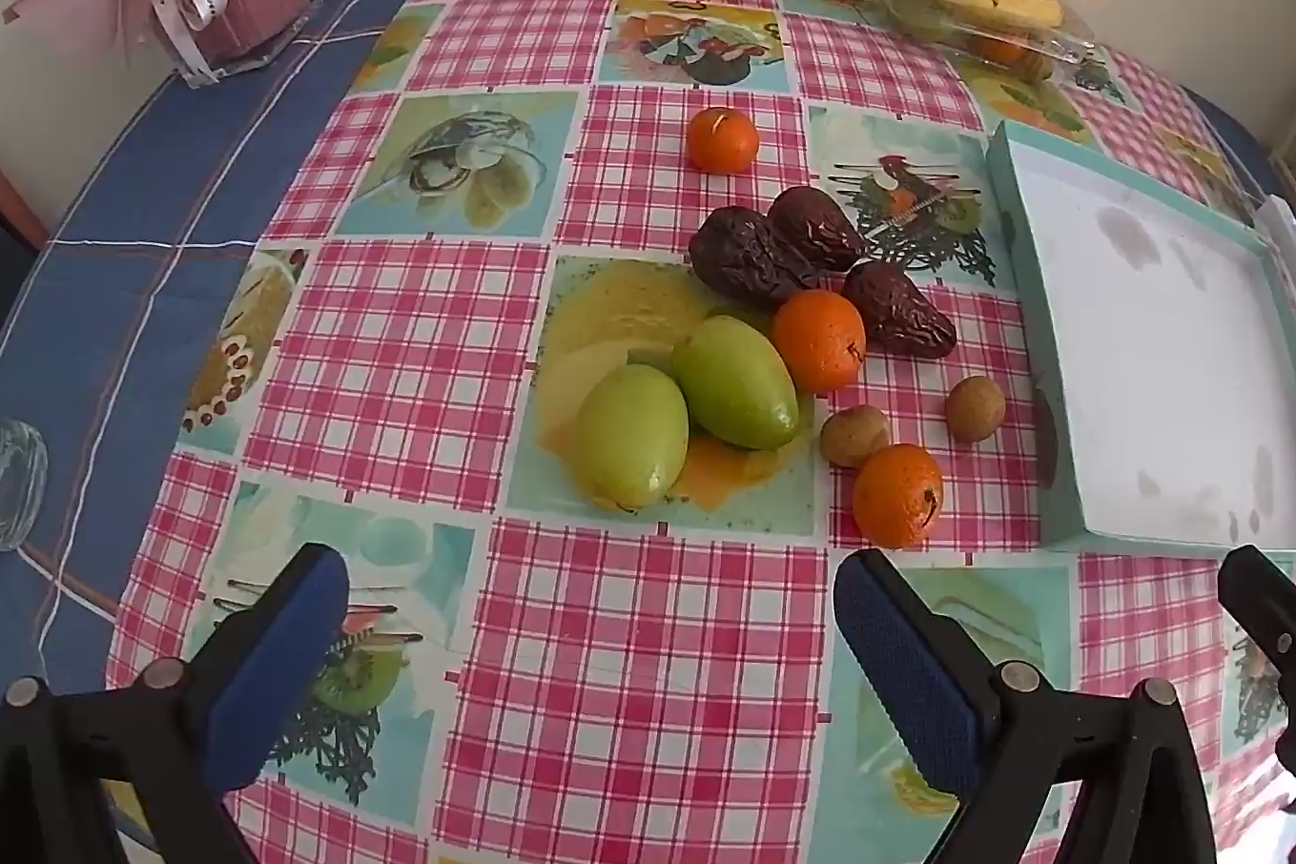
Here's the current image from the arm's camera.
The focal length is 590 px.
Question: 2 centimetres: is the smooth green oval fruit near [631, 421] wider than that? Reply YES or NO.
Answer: YES.

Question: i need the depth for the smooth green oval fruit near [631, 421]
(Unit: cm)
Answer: 18.2 centimetres.

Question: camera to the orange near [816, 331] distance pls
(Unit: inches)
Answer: 7.5 inches.

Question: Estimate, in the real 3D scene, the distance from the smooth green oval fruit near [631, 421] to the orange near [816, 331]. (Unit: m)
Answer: 0.072 metres.

